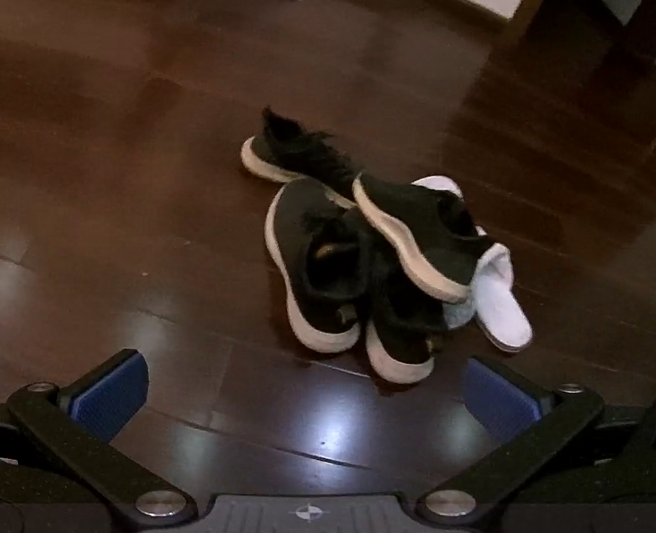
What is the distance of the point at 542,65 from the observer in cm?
133.4

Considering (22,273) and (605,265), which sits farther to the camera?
(605,265)

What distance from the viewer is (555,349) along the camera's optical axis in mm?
698

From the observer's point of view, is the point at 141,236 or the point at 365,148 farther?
the point at 365,148

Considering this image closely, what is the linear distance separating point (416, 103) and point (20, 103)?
0.750 meters

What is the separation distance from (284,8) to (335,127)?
0.432m

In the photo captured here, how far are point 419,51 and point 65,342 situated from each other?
1.002 meters

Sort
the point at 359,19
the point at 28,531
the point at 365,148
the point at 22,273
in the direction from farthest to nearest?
the point at 359,19, the point at 365,148, the point at 22,273, the point at 28,531

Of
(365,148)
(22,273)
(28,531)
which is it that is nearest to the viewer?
(28,531)

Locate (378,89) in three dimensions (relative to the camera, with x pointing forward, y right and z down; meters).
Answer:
(0.942, 0.102, -0.354)

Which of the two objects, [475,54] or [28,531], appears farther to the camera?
[475,54]

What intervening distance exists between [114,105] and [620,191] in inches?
44.10

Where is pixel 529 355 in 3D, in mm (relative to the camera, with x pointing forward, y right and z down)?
(677, 296, 132)

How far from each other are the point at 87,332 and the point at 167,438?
15.2cm

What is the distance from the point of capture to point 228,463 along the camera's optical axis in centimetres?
48.3

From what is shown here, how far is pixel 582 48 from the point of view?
162.5 cm

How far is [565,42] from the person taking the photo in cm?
158.4

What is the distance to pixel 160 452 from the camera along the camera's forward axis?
1.528 ft

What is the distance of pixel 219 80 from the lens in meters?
0.811

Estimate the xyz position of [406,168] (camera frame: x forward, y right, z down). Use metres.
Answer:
(0.825, 0.134, -0.166)

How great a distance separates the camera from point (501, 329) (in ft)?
2.151

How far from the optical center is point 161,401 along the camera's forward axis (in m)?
0.496

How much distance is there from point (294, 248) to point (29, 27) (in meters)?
0.718
